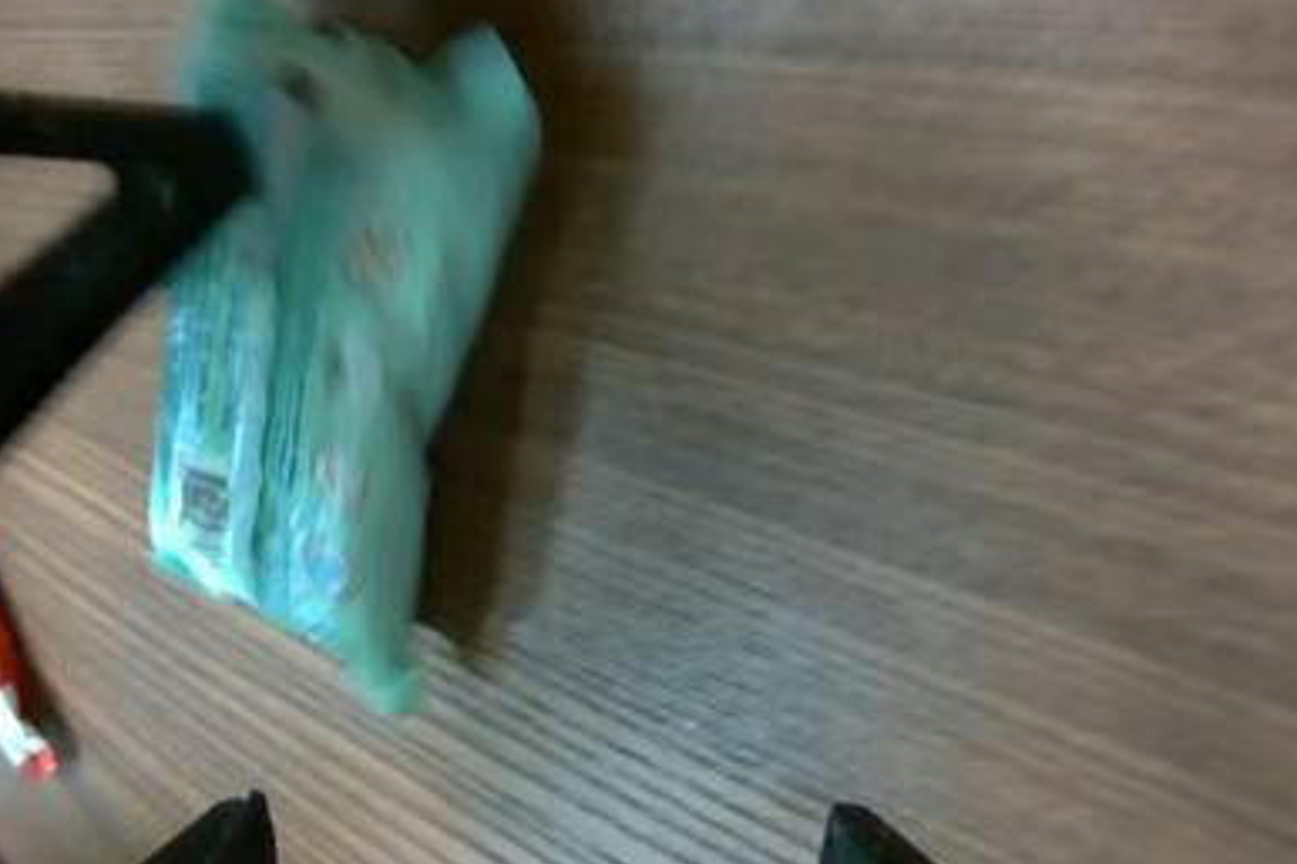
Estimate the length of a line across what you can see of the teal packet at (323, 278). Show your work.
Actual size ≈ 10.1 cm
Opposite edges: (253, 603), (375, 41)
Apparent size = √((375 - 253)² + (603 - 41)²) = 575 px
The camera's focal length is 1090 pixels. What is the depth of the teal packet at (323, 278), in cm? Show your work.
Depth = focal length × actual size / apparent size = 1090 × 10.1 / 575 = 19.1 cm
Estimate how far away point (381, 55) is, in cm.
17.2
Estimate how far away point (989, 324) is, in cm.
13.5
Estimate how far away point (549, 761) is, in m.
0.21
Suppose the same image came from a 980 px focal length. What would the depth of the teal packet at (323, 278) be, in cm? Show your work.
Depth = focal length × actual size / apparent size = 980 × 10.1 / 575 = 17.2 cm
